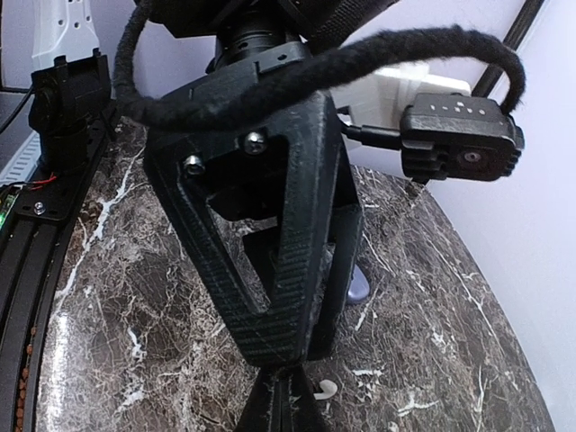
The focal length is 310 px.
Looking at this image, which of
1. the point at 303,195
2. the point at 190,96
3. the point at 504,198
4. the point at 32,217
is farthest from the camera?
the point at 504,198

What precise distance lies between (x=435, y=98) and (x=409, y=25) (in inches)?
21.02

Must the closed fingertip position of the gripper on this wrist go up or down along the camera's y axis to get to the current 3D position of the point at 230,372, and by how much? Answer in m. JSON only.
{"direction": "down", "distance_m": 0.087}

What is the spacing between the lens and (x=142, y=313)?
0.256m

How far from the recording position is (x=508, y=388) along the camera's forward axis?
1.111 ft

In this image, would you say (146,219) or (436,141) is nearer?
(436,141)

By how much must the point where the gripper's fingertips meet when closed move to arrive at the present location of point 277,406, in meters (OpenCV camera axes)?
(-0.001, -0.003, -0.025)

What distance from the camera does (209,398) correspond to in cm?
22.5

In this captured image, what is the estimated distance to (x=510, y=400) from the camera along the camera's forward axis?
322mm

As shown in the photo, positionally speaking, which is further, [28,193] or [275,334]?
[28,193]

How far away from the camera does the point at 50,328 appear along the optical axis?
0.205 m

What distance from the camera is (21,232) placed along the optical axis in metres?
0.248

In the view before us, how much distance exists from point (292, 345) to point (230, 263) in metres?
0.030

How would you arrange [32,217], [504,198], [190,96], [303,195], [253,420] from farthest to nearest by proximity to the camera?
[504,198], [32,217], [190,96], [303,195], [253,420]

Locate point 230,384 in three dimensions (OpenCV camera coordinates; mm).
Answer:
(-42, 147, 241)

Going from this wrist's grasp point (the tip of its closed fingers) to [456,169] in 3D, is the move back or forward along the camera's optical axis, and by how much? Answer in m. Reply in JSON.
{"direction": "forward", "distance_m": 0.025}

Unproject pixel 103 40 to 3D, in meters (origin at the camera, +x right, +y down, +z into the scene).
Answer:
(-0.297, -0.297, 0.402)

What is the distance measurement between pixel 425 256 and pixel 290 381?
48.9 cm

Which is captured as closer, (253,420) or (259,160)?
(253,420)

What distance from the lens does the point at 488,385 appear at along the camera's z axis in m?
0.332

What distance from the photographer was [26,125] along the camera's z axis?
0.351 metres

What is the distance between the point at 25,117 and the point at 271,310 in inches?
20.69

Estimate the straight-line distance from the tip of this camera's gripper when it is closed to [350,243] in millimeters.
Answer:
72

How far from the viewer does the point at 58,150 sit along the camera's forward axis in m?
0.288

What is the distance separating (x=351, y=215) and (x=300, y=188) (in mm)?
74

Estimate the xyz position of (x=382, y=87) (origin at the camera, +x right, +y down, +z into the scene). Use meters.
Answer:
(0.044, -0.055, 0.119)

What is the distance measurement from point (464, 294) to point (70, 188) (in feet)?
2.018
